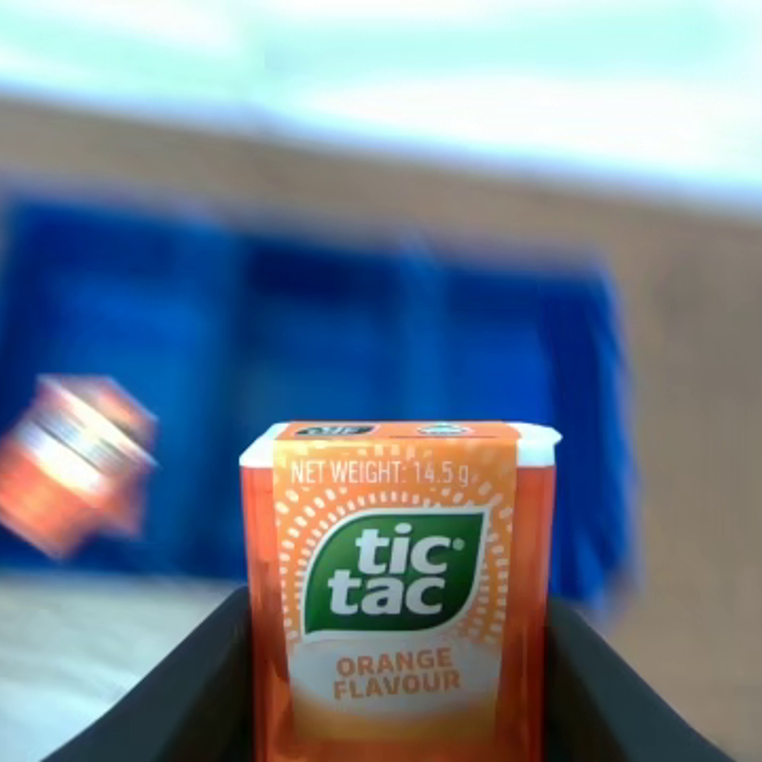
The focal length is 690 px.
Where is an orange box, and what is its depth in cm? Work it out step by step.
Pixel: (396, 509)
Opposite edges: (250, 592), (545, 592)
Apparent size = 545 - 250 = 295 px
Physical size ≈ 3.5 cm
Distance from the camera = focal length * physical size / apparent size = 690 * 3.5 / 295 = 8.2 cm
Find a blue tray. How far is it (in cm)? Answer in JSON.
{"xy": [261, 320], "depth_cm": 37.1}
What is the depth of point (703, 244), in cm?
44.8
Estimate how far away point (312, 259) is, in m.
0.391
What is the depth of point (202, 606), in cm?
32.1
